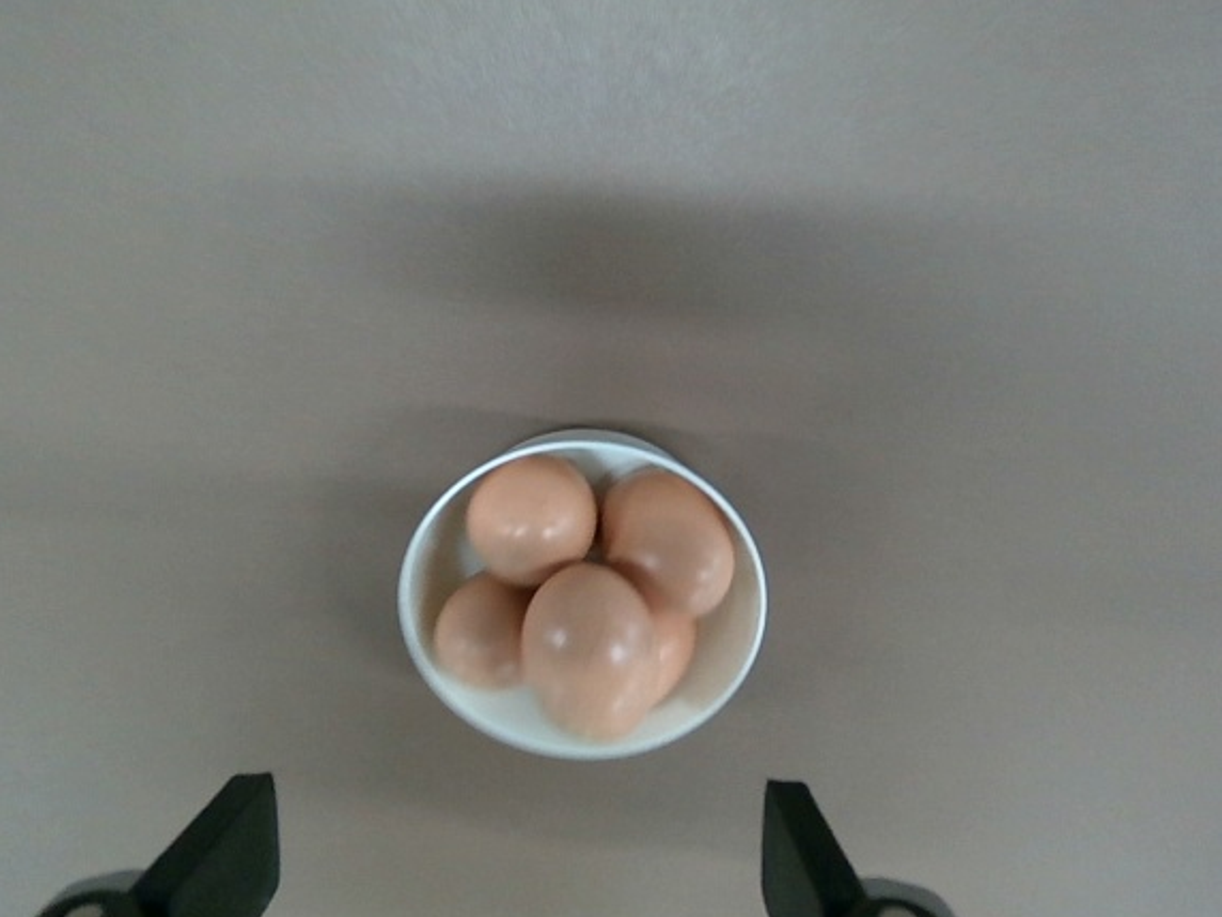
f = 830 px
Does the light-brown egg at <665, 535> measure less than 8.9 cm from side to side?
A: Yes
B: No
A
